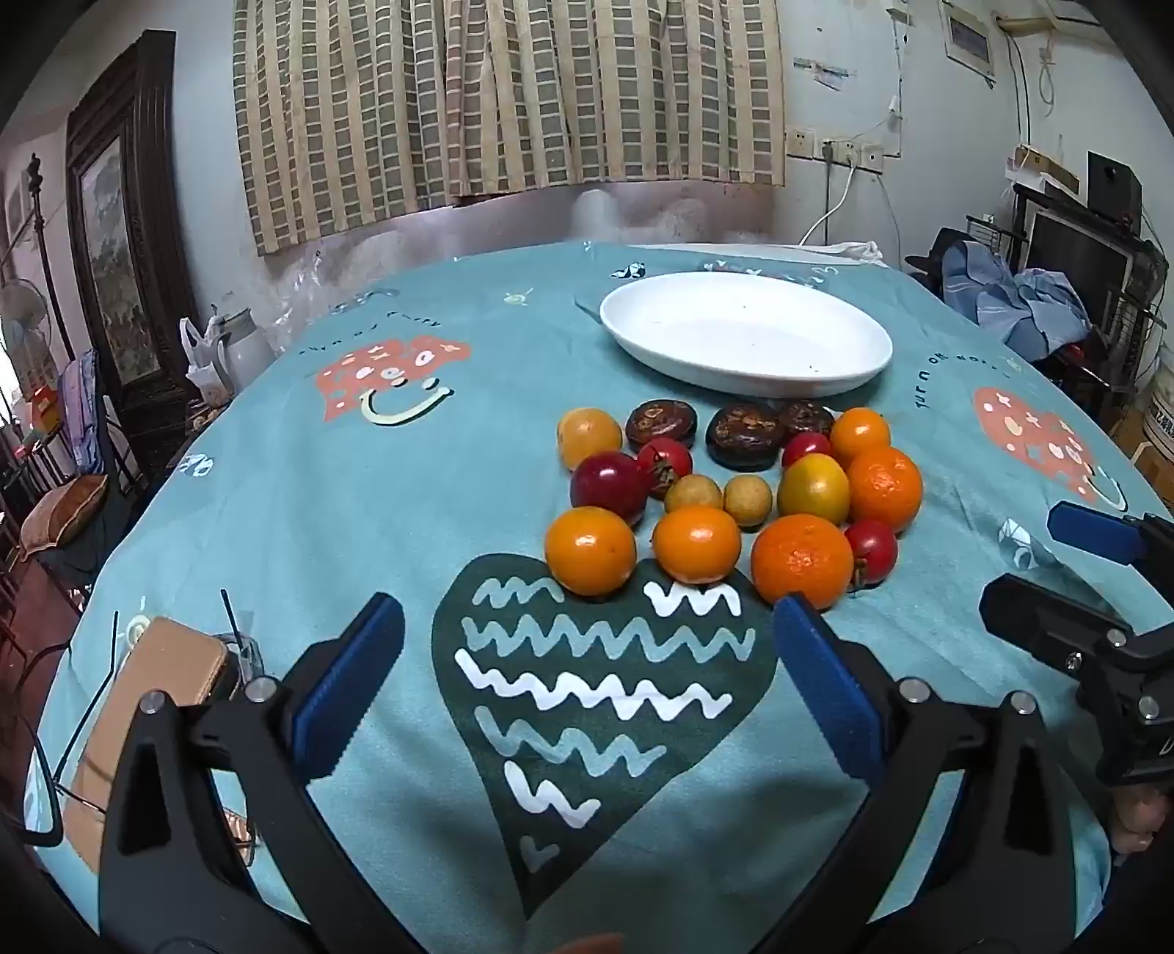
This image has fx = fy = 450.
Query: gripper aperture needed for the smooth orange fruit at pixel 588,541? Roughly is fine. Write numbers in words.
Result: Thirty-seven millimetres.
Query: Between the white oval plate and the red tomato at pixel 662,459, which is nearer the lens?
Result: The red tomato.
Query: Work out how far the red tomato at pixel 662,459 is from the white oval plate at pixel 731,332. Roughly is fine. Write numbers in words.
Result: Two hundred twenty-nine millimetres.
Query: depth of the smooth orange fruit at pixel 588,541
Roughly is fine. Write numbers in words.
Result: One hundred seventy-nine millimetres.
